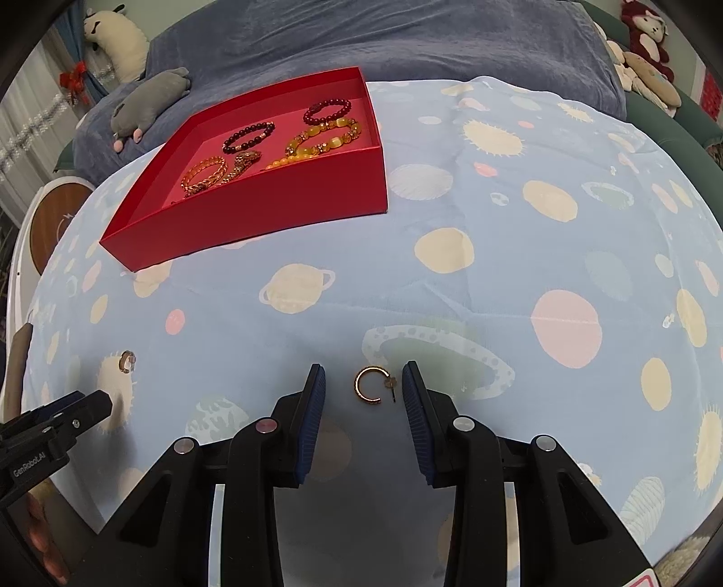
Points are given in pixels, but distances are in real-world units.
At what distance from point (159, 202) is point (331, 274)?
239 millimetres

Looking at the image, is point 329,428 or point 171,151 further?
point 171,151

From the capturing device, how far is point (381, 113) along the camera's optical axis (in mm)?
258

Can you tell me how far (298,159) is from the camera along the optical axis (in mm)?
219

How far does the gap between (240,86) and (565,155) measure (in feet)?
3.110

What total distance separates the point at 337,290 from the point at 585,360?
0.463 feet

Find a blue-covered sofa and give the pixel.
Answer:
[407,39]

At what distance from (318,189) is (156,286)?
0.151m

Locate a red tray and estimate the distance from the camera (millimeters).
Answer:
(253, 212), 163 millimeters

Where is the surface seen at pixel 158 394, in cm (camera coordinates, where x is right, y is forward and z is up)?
(-12.8, 13.5, -5.7)

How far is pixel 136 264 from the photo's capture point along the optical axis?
0.188 metres

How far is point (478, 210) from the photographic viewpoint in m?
0.166

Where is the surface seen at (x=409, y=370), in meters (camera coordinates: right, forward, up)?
(0.019, 0.112, -0.027)

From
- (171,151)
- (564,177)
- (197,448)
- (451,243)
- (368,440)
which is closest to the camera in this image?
(197,448)

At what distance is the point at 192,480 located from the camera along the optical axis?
53mm

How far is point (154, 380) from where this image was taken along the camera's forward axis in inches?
5.53

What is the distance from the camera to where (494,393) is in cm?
11.3

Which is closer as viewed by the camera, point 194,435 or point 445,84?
point 194,435

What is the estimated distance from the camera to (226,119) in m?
0.285
